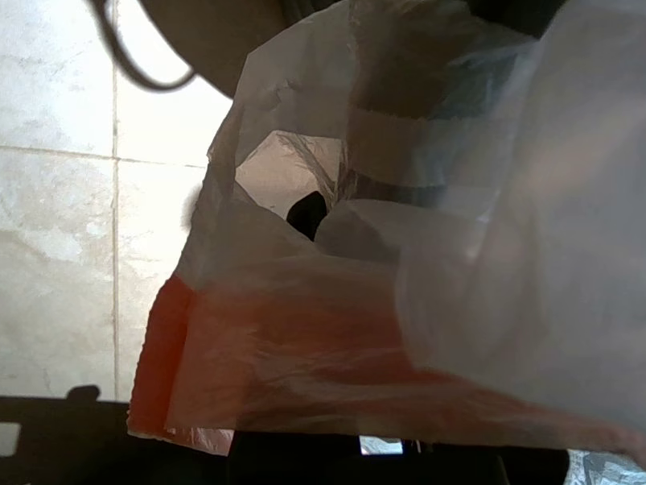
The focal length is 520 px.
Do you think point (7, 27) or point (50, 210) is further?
point (50, 210)

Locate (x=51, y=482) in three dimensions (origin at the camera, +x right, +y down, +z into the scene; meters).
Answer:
(-0.338, 0.299, 0.648)

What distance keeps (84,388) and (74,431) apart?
0.270ft

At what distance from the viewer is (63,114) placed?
357 mm

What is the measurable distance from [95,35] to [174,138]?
0.085 m

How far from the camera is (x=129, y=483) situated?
1.832ft

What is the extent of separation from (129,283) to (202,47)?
0.723ft

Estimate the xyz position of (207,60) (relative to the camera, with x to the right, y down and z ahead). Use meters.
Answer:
(-0.078, -0.122, 0.349)

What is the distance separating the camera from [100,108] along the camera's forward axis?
358mm

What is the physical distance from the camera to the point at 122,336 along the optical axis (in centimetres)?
50.2

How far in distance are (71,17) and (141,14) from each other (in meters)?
0.044

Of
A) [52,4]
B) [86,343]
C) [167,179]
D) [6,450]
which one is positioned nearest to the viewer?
[52,4]

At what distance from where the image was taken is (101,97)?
35.4 centimetres

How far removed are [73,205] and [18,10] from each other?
0.473 ft

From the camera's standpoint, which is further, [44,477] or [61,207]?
[44,477]

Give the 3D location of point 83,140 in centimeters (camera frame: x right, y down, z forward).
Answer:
(-17.2, -7.3, 37.1)

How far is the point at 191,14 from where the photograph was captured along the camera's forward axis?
331 millimetres

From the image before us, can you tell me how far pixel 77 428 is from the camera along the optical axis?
586 mm

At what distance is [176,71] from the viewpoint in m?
0.351

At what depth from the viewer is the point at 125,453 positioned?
0.602 metres

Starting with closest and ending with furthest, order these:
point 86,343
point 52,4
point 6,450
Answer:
point 52,4, point 86,343, point 6,450

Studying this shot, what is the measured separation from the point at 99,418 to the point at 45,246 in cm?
25.0

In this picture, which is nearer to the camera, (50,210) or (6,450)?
(50,210)
